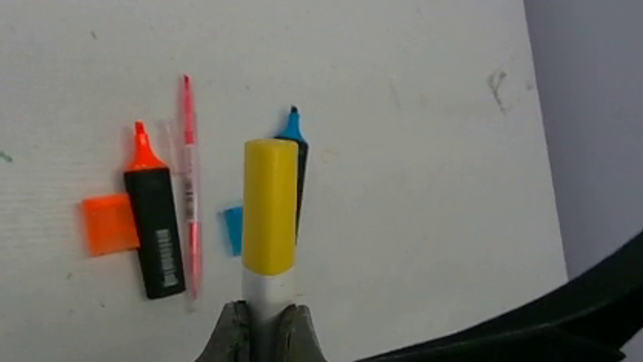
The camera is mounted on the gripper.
How far into the scene is the yellowish pen cap seen at (266, 239), counting from the camera? I need it in cm.
It's about 13.5 cm away.
what is distance of the thin pink pen seen at (191, 165) to the camera
I need it in cm.
Its depth is about 36.6 cm.
The yellowish pen cap seen at (266, 239): how long? I need it in cm.
I'd put the yellowish pen cap seen at (266, 239) at 3.0 cm.
Jaw opening for the orange cap seen at (109, 224)? I need it in cm.
Around 2.5 cm, I'd say.
I'd like to know the width of the yellowish pen cap seen at (266, 239). I need it in cm.
Looks like 1.2 cm.
